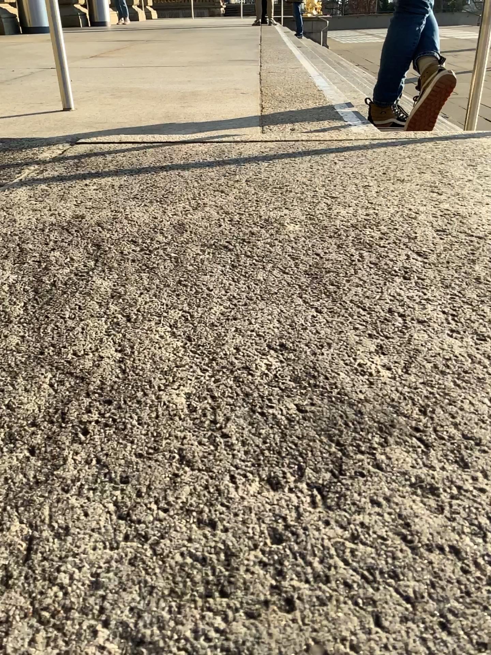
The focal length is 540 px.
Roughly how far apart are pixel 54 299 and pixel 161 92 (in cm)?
213

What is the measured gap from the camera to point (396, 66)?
2.01 m

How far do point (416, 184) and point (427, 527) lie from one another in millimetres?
763

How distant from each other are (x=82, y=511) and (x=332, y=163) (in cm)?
94

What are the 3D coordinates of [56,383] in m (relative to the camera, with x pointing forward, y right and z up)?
(0.49, -0.17, -0.06)

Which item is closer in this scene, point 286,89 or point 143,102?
point 143,102

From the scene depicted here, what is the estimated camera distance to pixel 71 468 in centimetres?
40

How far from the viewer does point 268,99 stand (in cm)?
226

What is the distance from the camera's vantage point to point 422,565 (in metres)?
0.33

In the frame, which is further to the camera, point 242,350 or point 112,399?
point 242,350

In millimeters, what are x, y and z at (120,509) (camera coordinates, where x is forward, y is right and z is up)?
(370, -85, -129)

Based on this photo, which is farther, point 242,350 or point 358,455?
point 242,350

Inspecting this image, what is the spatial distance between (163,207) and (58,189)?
252mm

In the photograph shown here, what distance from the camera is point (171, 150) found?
133cm

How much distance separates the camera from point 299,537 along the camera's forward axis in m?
0.35

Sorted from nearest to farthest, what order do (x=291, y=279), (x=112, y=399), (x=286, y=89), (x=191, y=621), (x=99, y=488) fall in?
(x=191, y=621), (x=99, y=488), (x=112, y=399), (x=291, y=279), (x=286, y=89)

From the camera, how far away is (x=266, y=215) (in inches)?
33.0

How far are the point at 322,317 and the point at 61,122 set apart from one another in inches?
61.9

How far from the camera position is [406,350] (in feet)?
1.70

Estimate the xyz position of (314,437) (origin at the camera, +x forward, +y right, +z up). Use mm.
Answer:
(424, 55, -92)

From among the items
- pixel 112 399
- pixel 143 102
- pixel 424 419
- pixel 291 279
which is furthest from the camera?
pixel 143 102

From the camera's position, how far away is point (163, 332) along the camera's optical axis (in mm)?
559

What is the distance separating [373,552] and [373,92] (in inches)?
79.9
